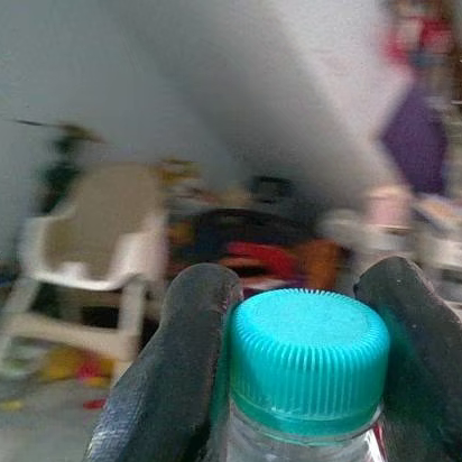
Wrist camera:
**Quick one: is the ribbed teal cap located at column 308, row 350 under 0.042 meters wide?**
Yes

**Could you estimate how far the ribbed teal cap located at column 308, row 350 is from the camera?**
Measured from the camera, the ribbed teal cap located at column 308, row 350 is 0.073 meters away.

